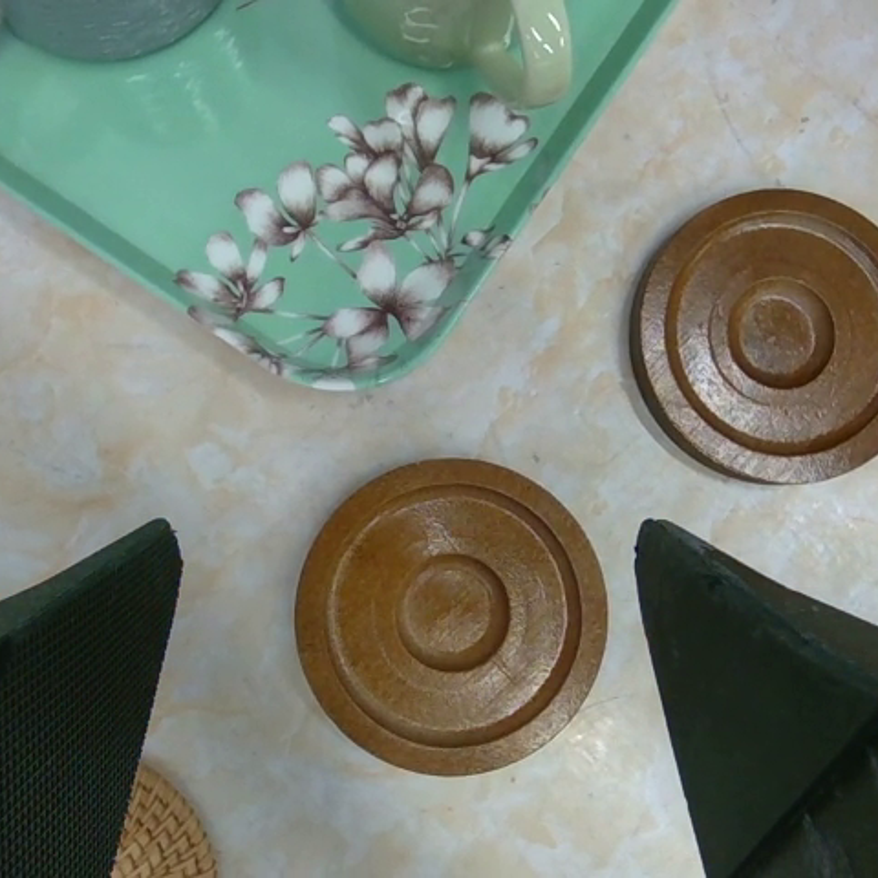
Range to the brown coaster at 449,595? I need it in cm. 28.0 centimetres
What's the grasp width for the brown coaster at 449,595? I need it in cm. 10.8 centimetres
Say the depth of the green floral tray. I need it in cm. 29.2 centimetres
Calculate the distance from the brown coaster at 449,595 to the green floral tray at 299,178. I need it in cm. 16.2 centimetres
